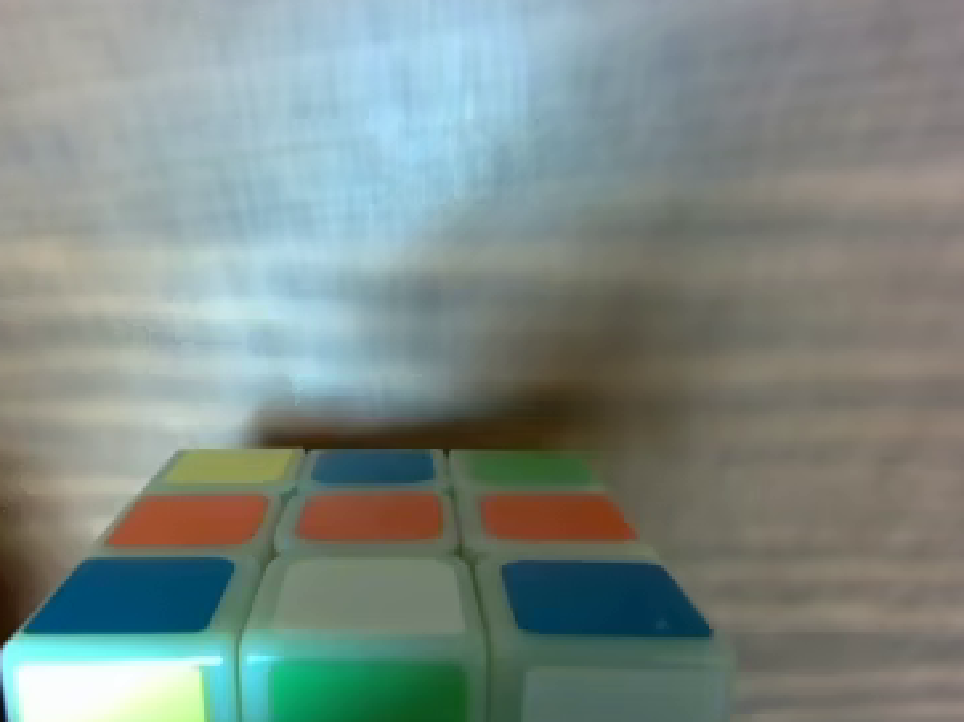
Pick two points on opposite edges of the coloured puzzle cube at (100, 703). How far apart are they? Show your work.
Actual size ≈ 1.7 cm
Edge pixels: (6, 703), (237, 703)
Size in the image = 237 − 6 = 231 px
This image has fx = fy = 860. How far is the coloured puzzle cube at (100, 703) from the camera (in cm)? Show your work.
Depth = focal length × actual size ÷ size in the image = 860 × 1.7 ÷ 231 = 6.3 cm
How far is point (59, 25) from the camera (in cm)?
13.2
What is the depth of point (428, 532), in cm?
8.3
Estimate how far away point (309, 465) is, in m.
0.11
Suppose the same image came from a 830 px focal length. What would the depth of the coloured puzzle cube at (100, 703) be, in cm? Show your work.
Depth = focal length × actual size ÷ size in the image = 830 × 1.7 ÷ 231 = 6.1 cm
